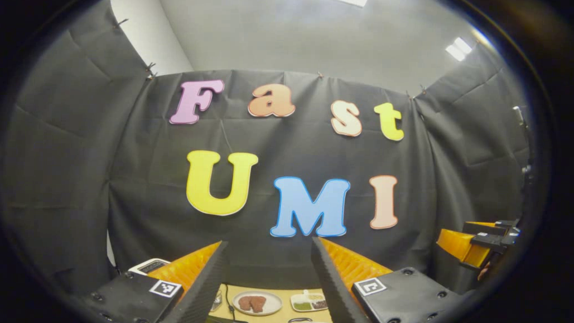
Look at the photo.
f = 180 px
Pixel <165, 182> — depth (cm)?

72.6

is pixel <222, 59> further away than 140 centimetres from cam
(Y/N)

Y

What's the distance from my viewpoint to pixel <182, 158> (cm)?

77.5

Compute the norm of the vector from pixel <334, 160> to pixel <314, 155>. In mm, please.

104

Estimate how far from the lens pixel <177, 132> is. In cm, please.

81.4

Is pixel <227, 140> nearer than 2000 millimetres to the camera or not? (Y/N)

Y

